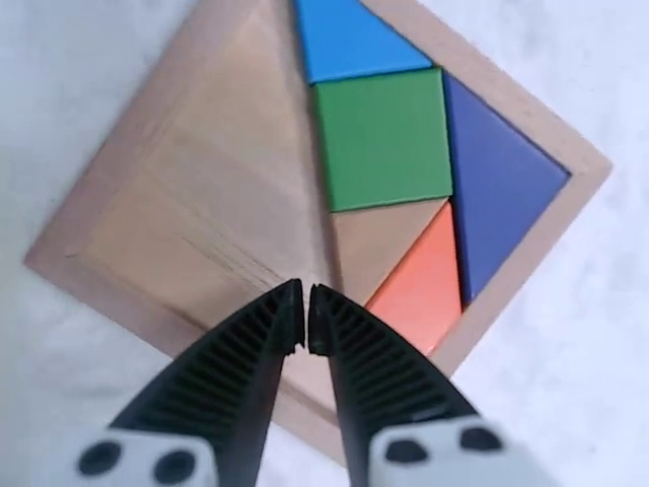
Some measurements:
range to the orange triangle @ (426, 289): 132 mm.
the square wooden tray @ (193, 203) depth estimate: 133 mm.
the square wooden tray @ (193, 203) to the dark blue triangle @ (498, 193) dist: 88 mm.
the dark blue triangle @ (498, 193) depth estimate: 130 mm.
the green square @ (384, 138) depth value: 127 mm.
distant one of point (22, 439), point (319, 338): Point (22, 439).
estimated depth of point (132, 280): 134 mm.
